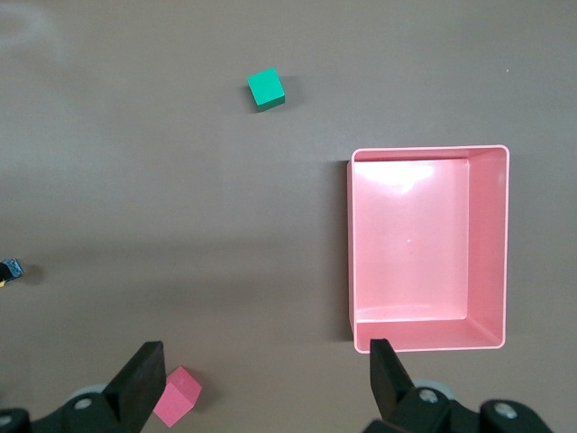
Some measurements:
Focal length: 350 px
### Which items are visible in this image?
A pink bin, a green block, a pink block, a small dark object at the left edge and black gripper fingers are visible.

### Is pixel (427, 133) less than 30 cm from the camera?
no

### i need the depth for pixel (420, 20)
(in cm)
60.6 cm

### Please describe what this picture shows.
The picture shows a grey surface seen from above, with an empty pink bin, a few small objects and black gripper fingers at the lower edge.

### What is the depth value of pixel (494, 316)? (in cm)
57.6 cm

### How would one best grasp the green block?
By two opposite sides, gently.

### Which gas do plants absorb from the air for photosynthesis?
Carbon dioxide

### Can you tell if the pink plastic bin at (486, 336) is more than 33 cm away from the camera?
yes

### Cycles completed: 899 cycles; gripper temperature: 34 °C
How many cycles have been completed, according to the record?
899 cycles

